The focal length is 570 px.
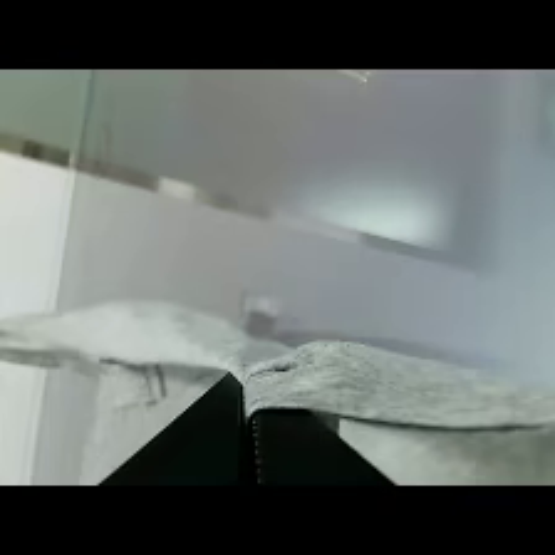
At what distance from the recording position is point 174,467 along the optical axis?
128mm

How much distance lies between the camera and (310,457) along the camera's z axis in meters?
0.137

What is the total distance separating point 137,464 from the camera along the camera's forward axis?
0.418 feet

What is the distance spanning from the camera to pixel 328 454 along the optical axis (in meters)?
0.139
